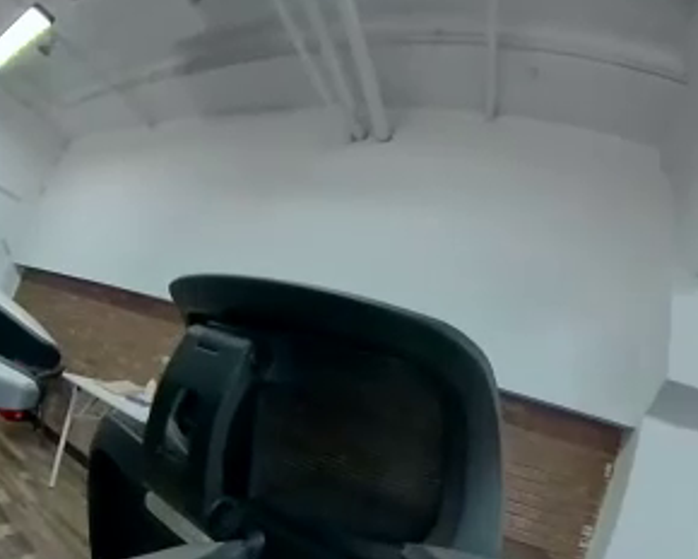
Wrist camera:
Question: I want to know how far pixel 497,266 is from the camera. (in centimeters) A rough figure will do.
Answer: 173 cm

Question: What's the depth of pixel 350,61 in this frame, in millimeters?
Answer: 1913 mm

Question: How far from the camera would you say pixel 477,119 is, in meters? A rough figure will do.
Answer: 2.12 m

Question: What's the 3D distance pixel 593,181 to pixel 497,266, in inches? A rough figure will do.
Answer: 29 in

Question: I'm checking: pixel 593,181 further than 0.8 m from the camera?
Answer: yes

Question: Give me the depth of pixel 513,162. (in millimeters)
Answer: 1936 mm

